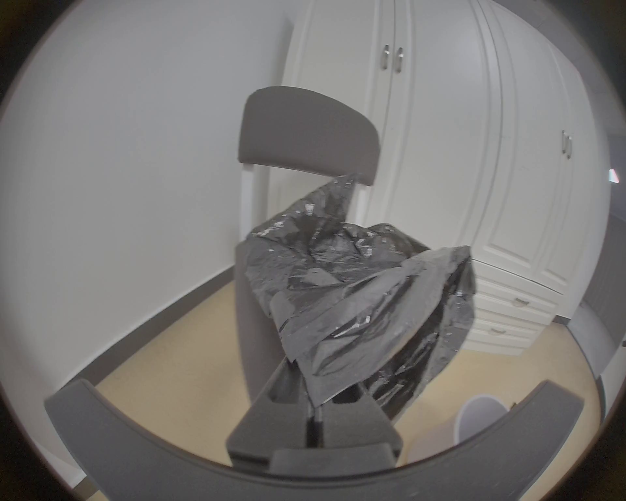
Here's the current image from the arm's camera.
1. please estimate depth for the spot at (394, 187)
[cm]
49.7 cm
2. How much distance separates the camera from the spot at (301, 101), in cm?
30.4 cm
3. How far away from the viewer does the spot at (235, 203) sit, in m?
0.775 m
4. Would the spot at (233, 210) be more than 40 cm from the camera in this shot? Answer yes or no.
yes
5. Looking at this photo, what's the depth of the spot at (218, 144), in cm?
56.5 cm
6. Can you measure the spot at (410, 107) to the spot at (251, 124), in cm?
48.2 cm
